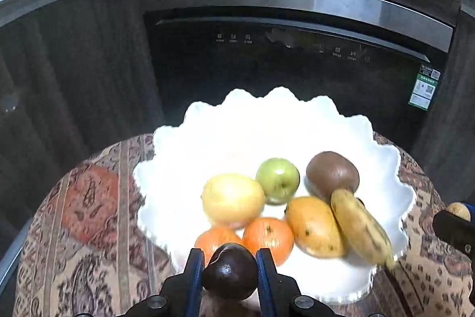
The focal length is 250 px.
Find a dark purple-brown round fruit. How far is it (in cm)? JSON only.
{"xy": [230, 274], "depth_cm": 10.5}
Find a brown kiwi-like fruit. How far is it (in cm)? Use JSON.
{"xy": [332, 175], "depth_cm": 24.6}
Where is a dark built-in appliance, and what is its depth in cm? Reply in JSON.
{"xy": [289, 66], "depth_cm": 41.0}
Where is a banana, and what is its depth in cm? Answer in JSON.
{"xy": [360, 227], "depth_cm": 18.3}
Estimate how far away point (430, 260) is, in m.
0.21
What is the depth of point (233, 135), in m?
0.32
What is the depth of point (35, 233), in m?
0.27
